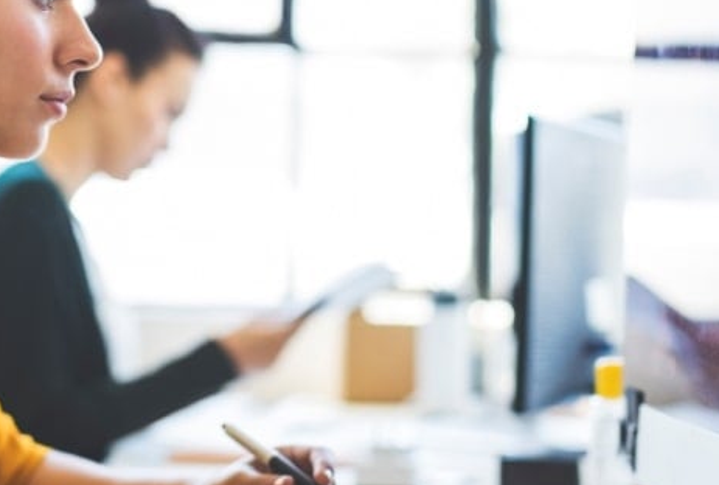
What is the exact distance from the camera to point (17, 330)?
163 centimetres

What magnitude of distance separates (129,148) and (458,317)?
966 mm

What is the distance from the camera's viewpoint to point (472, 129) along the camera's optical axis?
3695mm

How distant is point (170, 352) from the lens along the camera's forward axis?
352cm

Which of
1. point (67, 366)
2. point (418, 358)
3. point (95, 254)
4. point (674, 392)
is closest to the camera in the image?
point (674, 392)

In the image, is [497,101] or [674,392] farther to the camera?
[497,101]

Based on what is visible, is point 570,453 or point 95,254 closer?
point 570,453

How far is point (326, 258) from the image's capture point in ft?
11.9

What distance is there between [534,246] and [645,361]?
550mm

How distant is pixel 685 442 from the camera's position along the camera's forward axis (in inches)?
42.7

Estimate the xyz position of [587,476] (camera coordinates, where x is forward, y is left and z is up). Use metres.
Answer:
(1.64, -0.31, -0.32)

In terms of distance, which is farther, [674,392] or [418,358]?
[418,358]

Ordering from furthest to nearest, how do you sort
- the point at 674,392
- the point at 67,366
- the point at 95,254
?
the point at 95,254
the point at 67,366
the point at 674,392

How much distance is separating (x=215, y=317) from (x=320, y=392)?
1.32 ft

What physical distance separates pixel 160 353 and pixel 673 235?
256cm

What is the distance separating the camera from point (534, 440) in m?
2.16

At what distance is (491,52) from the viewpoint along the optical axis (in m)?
3.68

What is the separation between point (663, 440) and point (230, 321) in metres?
2.53

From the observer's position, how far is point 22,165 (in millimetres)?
1724

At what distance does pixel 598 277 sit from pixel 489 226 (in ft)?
5.43

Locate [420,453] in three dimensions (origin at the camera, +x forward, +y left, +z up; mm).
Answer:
(2076, -106, -372)

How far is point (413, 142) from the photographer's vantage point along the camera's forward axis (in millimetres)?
3697

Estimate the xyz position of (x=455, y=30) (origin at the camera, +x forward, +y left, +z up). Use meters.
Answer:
(3.72, -0.31, 0.68)
